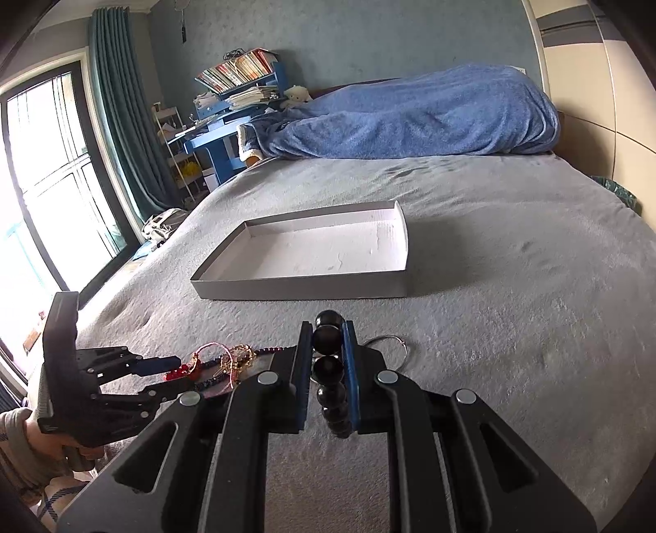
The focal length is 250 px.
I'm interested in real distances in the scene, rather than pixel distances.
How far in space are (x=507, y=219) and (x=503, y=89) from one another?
0.72 meters

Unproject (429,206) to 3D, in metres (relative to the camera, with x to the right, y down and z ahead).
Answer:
(0.200, -0.120, 0.441)

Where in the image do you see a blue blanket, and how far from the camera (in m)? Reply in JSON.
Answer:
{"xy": [410, 110], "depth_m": 0.806}

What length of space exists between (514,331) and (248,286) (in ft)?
0.99

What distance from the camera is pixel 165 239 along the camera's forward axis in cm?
142.8

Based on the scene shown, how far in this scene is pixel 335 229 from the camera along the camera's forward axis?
426 millimetres

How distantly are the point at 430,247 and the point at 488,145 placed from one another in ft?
2.22

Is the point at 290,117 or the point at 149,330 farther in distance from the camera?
the point at 290,117

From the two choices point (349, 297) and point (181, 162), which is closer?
point (349, 297)

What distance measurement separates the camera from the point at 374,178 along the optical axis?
0.62 m

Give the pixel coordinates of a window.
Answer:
[49, 184]

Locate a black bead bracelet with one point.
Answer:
[328,361]

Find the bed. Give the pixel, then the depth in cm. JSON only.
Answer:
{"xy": [311, 254], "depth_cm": 38.0}

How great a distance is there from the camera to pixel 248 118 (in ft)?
4.14

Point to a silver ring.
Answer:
(389,346)

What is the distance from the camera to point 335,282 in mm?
269

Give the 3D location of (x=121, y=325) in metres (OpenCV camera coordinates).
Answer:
(-0.362, 0.101, 0.334)

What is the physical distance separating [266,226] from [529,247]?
1.482 ft

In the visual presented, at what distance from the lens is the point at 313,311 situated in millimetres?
279

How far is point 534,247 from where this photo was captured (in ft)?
0.89

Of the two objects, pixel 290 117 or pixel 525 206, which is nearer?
pixel 525 206

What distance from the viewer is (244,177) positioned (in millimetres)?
843
